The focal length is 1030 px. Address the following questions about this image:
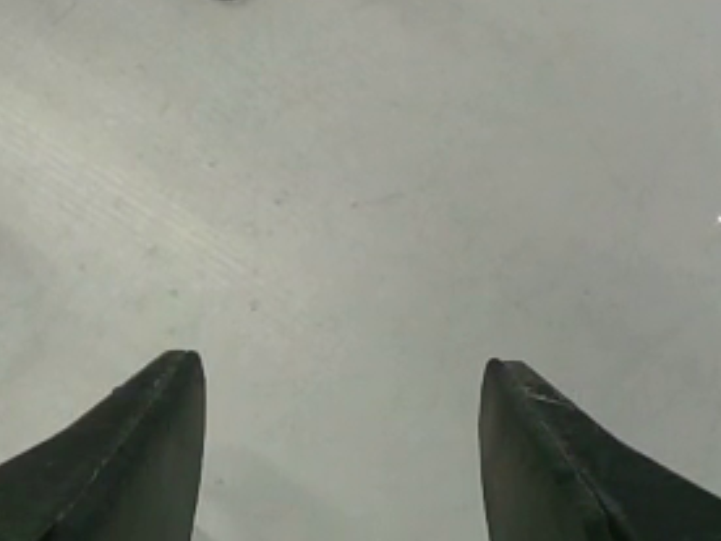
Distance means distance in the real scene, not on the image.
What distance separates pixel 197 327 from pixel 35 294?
7.6cm

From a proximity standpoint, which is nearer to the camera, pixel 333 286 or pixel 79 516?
pixel 79 516

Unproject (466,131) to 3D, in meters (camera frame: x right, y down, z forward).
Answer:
(0.052, -0.068, 0.502)

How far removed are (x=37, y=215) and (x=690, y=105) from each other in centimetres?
32.3

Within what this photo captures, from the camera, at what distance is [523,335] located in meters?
0.491

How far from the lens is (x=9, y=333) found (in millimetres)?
472

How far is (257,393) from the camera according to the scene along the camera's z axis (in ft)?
1.567

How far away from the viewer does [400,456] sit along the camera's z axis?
479 mm

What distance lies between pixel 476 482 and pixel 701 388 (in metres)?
0.118

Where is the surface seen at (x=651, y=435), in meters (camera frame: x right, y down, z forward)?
(0.138, 0.078, 0.490)

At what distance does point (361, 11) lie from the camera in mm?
506

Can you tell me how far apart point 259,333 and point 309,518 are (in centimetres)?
8.8

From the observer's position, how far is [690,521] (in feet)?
0.283

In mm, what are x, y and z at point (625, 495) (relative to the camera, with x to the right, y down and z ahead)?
(24, 20, 92)

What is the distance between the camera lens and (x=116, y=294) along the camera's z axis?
47.8 centimetres

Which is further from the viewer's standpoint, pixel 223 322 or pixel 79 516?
pixel 223 322

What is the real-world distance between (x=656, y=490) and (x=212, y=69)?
430 millimetres

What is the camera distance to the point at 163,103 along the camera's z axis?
1.613 feet

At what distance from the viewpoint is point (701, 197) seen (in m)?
0.507

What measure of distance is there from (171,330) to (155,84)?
0.388 feet

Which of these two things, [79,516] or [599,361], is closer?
[79,516]
